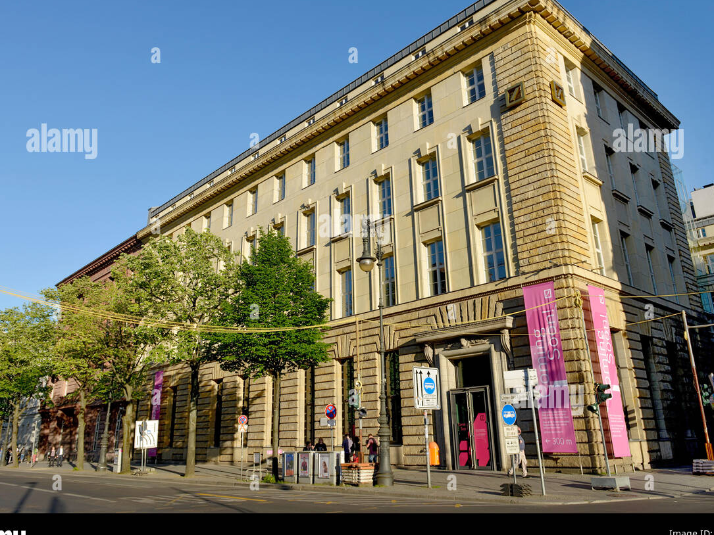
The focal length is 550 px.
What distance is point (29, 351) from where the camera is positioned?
129ft

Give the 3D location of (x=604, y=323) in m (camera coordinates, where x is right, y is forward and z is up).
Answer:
(9.72, 21.57, -2.21)

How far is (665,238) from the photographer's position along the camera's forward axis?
30462 mm

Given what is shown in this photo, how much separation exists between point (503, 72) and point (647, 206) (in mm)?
11297

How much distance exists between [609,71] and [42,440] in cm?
7081

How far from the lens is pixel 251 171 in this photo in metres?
41.0

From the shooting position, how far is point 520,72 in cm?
2496

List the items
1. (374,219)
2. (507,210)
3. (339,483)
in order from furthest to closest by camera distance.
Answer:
(374,219)
(507,210)
(339,483)

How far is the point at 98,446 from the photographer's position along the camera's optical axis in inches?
2052

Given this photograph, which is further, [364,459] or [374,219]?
[374,219]

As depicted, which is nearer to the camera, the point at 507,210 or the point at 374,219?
the point at 507,210

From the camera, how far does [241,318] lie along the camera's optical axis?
25660mm

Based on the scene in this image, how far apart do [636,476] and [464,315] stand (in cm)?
876

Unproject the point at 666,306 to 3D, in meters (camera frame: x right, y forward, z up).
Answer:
(15.47, 27.41, -1.95)

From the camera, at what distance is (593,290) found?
2182 cm

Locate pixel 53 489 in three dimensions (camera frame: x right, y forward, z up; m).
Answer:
(-11.28, 20.41, -8.28)

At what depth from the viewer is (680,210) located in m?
32.9

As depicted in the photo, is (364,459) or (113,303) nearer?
(364,459)

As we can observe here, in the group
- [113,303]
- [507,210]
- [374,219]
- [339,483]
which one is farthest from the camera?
[113,303]

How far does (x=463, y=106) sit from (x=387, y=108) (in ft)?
18.8

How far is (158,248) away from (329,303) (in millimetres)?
10156

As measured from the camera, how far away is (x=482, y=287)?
23.8m
